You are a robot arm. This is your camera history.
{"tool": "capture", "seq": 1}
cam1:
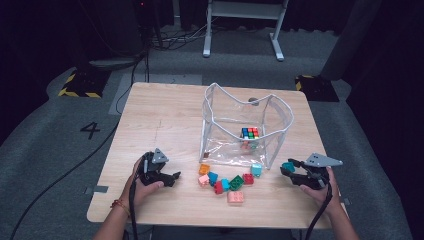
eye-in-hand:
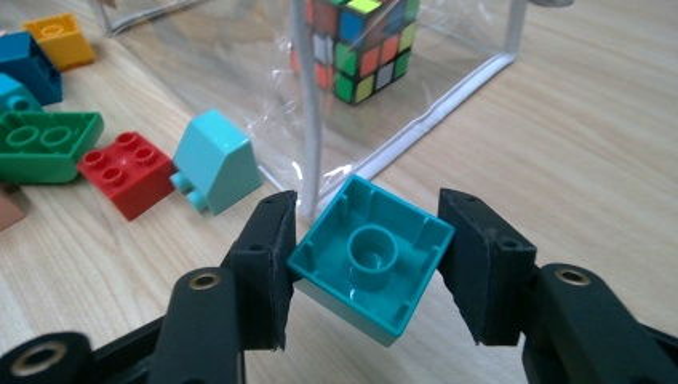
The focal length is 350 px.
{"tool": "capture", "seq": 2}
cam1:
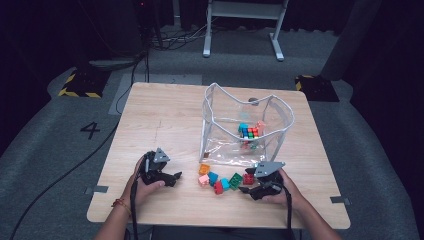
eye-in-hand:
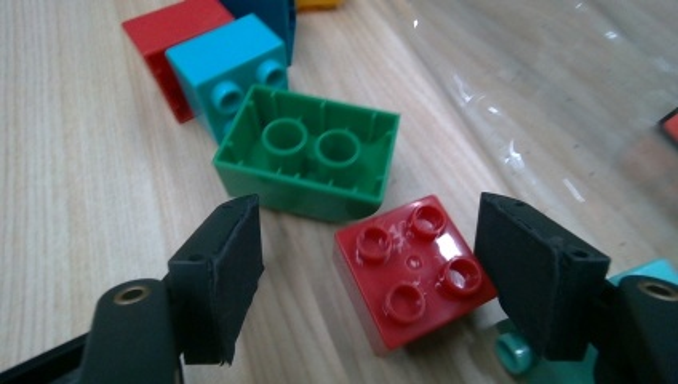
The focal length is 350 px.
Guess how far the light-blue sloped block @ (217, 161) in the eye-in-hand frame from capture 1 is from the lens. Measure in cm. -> Looks like 15.3 cm.
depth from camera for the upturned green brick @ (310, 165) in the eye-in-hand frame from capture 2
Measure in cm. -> Depth: 10.6 cm.
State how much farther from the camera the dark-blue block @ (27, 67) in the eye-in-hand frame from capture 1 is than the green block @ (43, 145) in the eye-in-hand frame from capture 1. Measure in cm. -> The dark-blue block @ (27, 67) in the eye-in-hand frame from capture 1 is 3.5 cm farther back.
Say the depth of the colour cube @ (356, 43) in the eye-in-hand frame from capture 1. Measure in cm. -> Approximately 18.6 cm.
